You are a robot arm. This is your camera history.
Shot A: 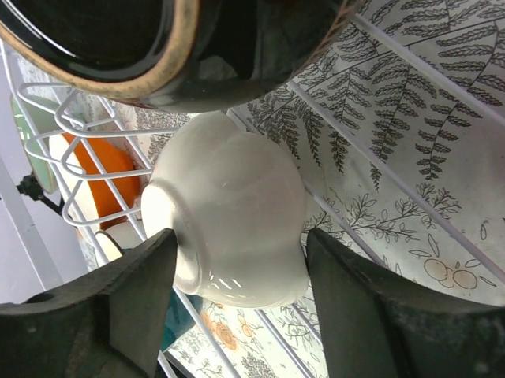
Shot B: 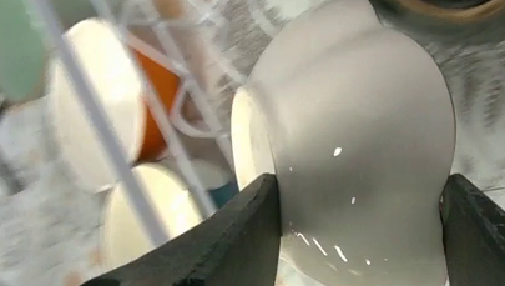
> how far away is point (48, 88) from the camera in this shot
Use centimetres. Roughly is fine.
Estimated at 45 cm.
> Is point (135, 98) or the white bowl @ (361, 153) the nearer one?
Closer: the white bowl @ (361, 153)
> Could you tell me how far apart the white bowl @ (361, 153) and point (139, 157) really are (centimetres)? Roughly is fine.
They're about 25 cm apart.
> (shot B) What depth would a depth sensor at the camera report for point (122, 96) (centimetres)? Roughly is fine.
About 39 cm from the camera.
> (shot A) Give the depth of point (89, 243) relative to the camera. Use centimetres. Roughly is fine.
Roughly 62 cm.
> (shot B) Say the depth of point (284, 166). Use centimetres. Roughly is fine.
Maybe 14 cm.
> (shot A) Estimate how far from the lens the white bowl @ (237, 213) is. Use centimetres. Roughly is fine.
The white bowl @ (237, 213) sits about 13 cm away.
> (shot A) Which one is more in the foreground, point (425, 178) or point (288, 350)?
Point (425, 178) is closer.
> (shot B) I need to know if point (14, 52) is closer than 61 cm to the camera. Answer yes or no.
yes
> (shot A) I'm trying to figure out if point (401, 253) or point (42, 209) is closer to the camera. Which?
The closer one is point (401, 253).
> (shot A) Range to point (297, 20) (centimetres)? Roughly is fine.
It's about 7 cm away.
